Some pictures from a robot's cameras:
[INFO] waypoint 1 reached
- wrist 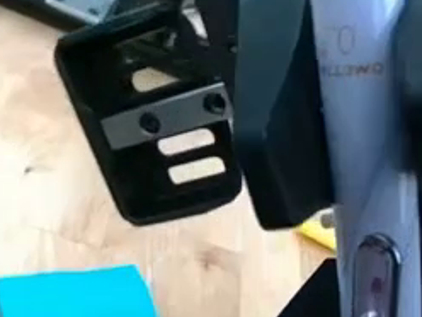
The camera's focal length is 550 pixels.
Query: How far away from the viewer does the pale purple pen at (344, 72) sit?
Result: It's roughly 64 mm from the lens.
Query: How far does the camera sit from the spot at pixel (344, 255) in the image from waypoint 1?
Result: I'd say 67 mm.
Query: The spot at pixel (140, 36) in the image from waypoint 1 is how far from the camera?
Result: 160 mm, roughly.
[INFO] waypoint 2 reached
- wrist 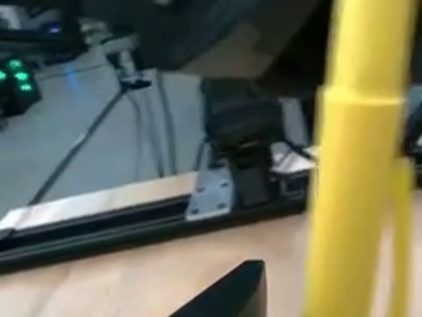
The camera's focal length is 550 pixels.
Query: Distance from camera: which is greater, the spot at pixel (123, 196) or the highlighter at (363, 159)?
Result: the spot at pixel (123, 196)
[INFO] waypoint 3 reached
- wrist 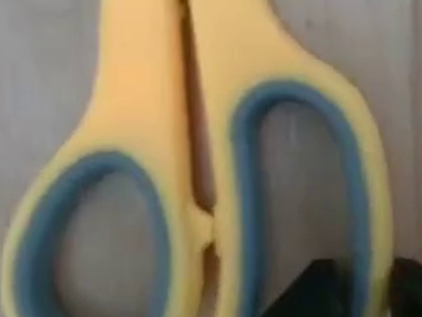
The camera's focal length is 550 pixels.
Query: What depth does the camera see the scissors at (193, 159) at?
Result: Estimated at 107 mm.
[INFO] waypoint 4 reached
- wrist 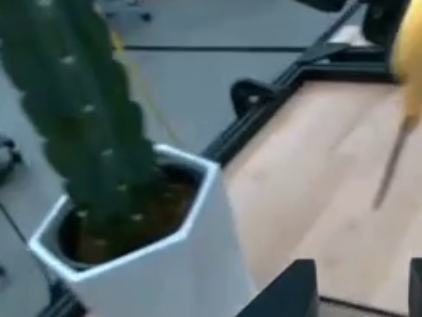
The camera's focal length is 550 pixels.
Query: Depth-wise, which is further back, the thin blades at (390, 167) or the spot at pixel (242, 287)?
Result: The thin blades at (390, 167) are the farther one.
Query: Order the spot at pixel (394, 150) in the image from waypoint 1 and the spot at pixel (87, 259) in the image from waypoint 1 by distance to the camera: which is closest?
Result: The spot at pixel (394, 150) in the image from waypoint 1 is nearer.
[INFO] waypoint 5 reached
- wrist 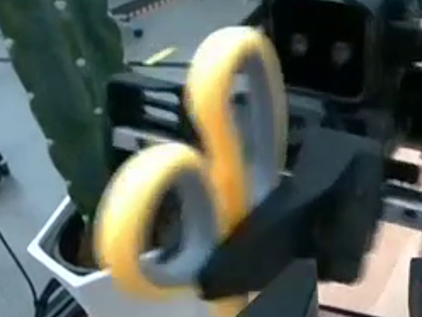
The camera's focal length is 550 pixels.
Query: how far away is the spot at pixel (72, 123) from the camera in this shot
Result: The spot at pixel (72, 123) sits about 347 mm away.
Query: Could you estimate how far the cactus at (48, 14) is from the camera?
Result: I'd say 316 mm.
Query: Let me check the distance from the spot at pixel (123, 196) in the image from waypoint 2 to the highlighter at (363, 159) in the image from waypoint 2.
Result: roughly 744 mm
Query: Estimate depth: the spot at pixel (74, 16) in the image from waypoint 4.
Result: That's 329 mm.
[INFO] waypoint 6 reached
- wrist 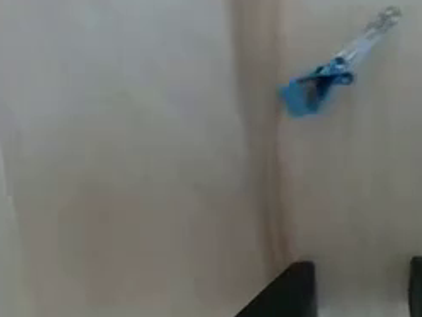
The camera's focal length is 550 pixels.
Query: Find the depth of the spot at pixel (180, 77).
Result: The spot at pixel (180, 77) sits about 102 mm away.
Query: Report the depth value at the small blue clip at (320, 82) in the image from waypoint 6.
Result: Roughly 98 mm from the viewpoint.
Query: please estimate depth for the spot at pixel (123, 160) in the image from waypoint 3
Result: I'd estimate 104 mm.
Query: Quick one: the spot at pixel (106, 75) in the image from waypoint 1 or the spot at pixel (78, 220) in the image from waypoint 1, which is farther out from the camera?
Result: The more distant is the spot at pixel (78, 220) in the image from waypoint 1.
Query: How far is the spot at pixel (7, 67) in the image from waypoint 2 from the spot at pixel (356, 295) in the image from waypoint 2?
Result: About 5724 mm.
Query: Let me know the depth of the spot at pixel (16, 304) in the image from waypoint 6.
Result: 113 mm.
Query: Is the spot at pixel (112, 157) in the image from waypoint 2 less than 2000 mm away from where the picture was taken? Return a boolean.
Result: False
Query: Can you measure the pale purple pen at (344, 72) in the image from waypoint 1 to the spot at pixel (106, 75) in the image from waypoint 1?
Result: The distance is about 111 mm.
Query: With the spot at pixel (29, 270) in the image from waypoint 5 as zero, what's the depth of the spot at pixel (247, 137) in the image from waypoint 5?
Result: Approximately -1986 mm.
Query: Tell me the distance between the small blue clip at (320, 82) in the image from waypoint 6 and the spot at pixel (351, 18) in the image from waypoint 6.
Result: 13 mm or so.
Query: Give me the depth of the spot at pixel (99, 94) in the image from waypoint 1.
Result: About 164 mm.
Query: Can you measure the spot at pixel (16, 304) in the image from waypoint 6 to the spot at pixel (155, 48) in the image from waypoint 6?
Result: roughly 56 mm
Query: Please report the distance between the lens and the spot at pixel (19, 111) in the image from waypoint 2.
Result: Its depth is about 5401 mm.
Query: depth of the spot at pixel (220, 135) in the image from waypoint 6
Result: 102 mm from the camera.
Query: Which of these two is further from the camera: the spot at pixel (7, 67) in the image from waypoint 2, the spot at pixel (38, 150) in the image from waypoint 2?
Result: The spot at pixel (7, 67) in the image from waypoint 2, it's more distant.
